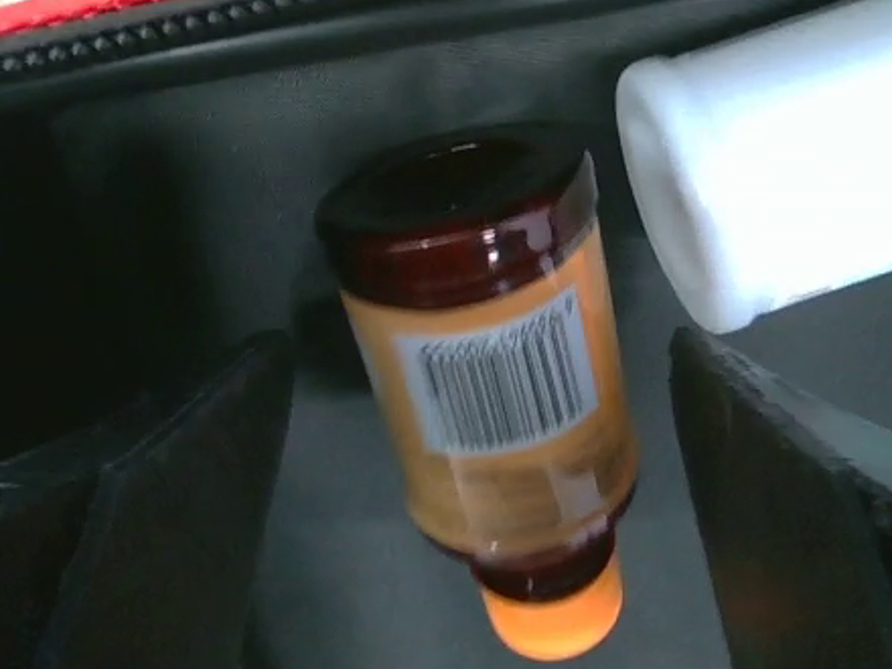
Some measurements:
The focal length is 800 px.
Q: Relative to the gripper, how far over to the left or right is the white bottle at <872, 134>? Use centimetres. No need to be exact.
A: 6 centimetres to the right or so.
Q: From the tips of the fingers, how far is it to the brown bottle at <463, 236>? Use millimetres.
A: About 44 millimetres straight-line.
